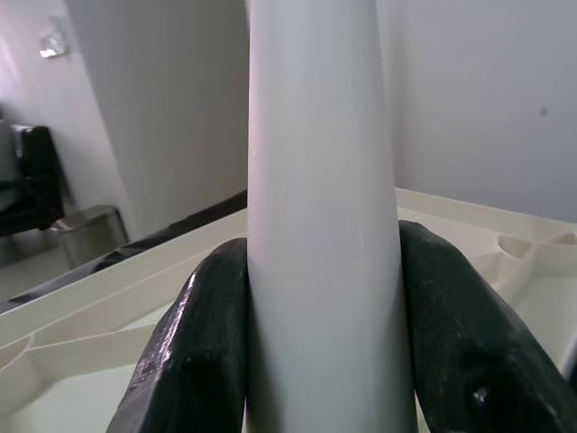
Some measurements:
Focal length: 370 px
Estimate the distance from the camera to the spot at [279, 205].
[1] 7 cm [2] 2 cm [3] 1 cm [4] 3 cm
[1] 7 cm
distance from the spot at [383, 352] to the spot at [279, 205]?
[1] 2 cm [2] 3 cm
[2] 3 cm
What's the depth of the spot at [383, 352] in this frame?
[1] 7 cm [2] 1 cm [3] 4 cm [4] 2 cm
[1] 7 cm
Compute the depth of the spot at [444, 270] in camera coordinates.
[1] 2 cm [2] 7 cm [3] 4 cm
[2] 7 cm
Between the spot at [364, 232] and the spot at [274, 268], how far is it?
[1] 2 cm [2] 4 cm
[1] 2 cm
What is the distance between the camera and the spot at [419, 255]?
[1] 14 cm [2] 29 cm [3] 4 cm [4] 7 cm
[4] 7 cm
The spot at [364, 232] — depth?
[1] 7 cm [2] 24 cm [3] 44 cm [4] 13 cm
[1] 7 cm
